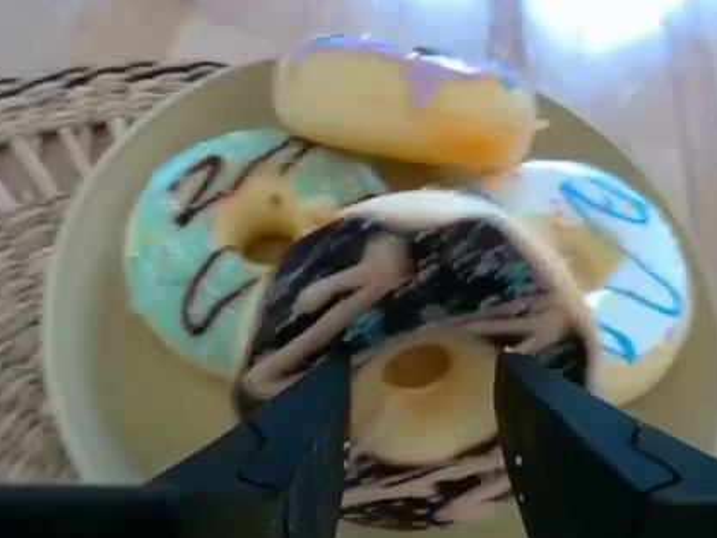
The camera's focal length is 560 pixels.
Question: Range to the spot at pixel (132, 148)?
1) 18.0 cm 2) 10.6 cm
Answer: 1) 18.0 cm

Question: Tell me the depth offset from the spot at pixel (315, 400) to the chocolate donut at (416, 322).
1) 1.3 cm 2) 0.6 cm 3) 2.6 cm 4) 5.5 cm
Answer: 3) 2.6 cm

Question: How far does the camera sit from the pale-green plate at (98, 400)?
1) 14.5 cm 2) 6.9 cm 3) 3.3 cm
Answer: 1) 14.5 cm

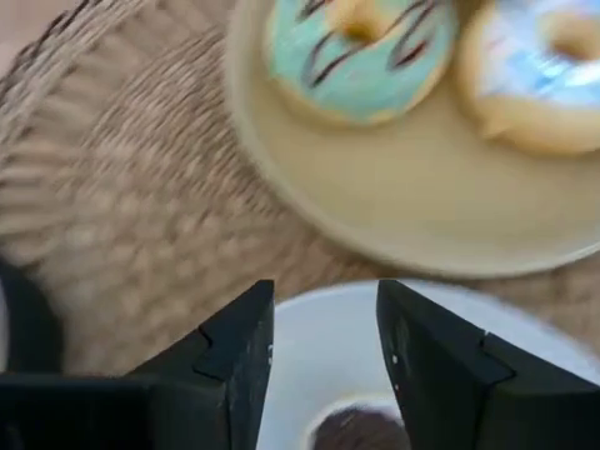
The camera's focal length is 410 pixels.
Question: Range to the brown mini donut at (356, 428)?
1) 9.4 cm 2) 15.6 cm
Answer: 2) 15.6 cm

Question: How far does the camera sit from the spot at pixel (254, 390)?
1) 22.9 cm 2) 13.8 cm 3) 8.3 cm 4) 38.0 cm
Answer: 3) 8.3 cm

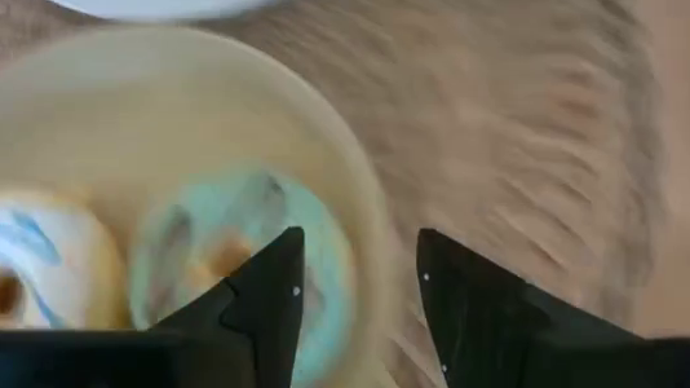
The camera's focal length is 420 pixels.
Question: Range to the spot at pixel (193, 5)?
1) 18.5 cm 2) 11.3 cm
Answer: 1) 18.5 cm

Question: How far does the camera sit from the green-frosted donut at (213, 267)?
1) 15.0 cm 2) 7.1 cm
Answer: 1) 15.0 cm

